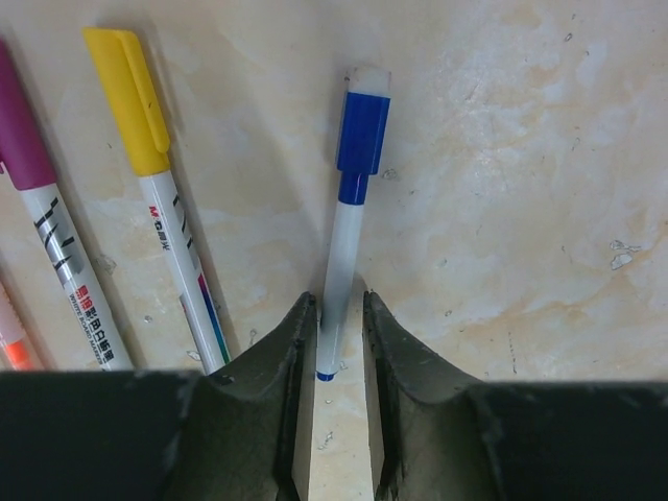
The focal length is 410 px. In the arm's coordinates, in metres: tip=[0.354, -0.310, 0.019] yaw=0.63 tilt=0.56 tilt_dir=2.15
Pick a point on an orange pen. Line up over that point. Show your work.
Orange pen: pixel (15, 343)
Going straight down, the gripper lands at: (341, 303)
Offset right in the image ≈ -0.118 m
Offset up in the image ≈ -0.012 m
Image right, in the arm's axes = (cos(yaw), sin(yaw)) = (cos(0.63), sin(0.63)) = (0.808, 0.589)
Image up, in the arm's axes = (-sin(yaw), cos(yaw)) = (-0.589, 0.808)
Move = offset right × image right + offset up × image up = -0.118 × (0.808, 0.589) + (-0.012) × (-0.589, 0.808) = (-0.088, -0.079) m
New position = tip + move = (0.354, -0.310) + (-0.088, -0.079) = (0.266, -0.389) m
Length of the move = √((-0.088)² + (-0.079)²) = 0.118 m
Lined up already (within 0.02 m)? 0.118 ≥ 0.02, so no
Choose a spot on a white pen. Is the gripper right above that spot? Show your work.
White pen: pixel (367, 96)
Going straight down, the gripper lands at: (341, 303)
Offset right in the image ≈ 0.008 m
Offset up in the image ≈ 0.070 m
Image right, in the arm's axes = (cos(yaw), sin(yaw)) = (cos(0.63), sin(0.63)) = (0.808, 0.589)
Image up, in the arm's axes = (-sin(yaw), cos(yaw)) = (-0.589, 0.808)
Move = offset right × image right + offset up × image up = 0.008 × (0.808, 0.589) + 0.070 × (-0.589, 0.808) = (-0.035, 0.061) m
New position = tip + move = (0.354, -0.310) + (-0.035, 0.061) = (0.319, -0.249) m
Length of the move = √((-0.035)² + 0.061²) = 0.070 m
Lined up (within 0.02 m)? 0.070 ≥ 0.02, so no
